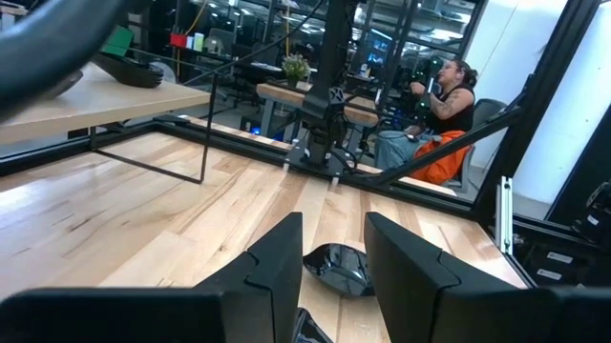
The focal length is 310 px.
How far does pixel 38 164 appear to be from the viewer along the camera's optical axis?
445 millimetres

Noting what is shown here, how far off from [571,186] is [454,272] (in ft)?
9.681

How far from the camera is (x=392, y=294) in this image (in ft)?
0.268

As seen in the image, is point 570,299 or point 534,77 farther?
point 534,77

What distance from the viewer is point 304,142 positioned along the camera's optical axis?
0.729m

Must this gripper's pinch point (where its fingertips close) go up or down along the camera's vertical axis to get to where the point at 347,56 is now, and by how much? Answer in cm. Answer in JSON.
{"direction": "up", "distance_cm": 24.3}

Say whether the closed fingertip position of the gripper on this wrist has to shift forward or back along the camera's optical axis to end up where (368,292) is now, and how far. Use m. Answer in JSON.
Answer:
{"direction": "forward", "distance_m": 0.227}

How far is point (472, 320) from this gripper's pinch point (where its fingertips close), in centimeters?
6.3

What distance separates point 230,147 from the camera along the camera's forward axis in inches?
27.31

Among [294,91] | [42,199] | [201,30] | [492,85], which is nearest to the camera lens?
[42,199]

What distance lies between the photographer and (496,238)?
564 mm

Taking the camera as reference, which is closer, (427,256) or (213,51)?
(427,256)

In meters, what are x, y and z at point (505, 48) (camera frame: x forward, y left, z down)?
(3.232, -2.087, -1.336)

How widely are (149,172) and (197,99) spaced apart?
0.555 feet

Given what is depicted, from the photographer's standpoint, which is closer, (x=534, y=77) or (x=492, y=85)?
(x=534, y=77)

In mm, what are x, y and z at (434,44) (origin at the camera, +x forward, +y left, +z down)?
(3517, -1455, -1492)

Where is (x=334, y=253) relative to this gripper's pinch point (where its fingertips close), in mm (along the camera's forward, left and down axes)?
(271, -23, 79)

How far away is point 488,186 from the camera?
0.617 metres

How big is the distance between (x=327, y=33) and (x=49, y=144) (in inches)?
19.51

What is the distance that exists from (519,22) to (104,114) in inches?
158.37

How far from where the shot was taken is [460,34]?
11.199 feet

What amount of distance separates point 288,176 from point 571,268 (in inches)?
23.79

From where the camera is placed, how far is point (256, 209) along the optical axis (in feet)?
1.574

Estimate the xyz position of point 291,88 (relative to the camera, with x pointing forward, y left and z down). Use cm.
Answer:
(190.0, 9.8, -53.1)

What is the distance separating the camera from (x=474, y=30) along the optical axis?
333.5 centimetres

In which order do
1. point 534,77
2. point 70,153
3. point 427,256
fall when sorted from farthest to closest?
point 534,77, point 70,153, point 427,256
